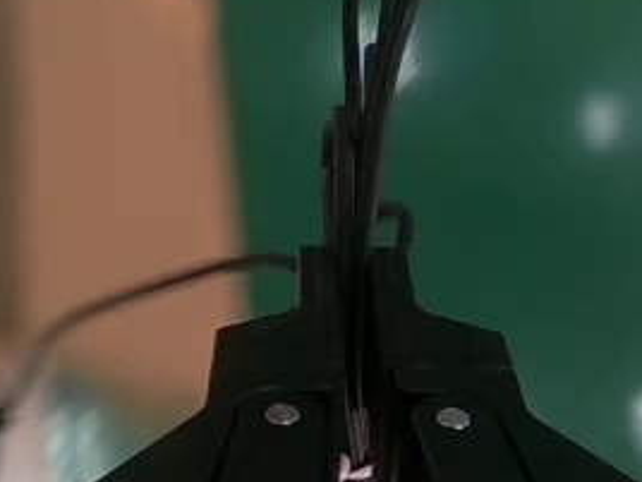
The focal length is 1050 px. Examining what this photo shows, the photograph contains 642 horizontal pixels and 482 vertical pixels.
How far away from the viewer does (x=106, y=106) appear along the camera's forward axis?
1.606 ft

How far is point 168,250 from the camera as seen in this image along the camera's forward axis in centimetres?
51.1

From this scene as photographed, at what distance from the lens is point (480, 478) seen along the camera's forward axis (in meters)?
0.105

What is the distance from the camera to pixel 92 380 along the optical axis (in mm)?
443

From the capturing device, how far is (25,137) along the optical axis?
42.2cm

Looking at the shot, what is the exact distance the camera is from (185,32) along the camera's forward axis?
0.578 m

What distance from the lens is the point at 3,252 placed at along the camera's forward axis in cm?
40.9

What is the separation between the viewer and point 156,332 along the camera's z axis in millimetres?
482
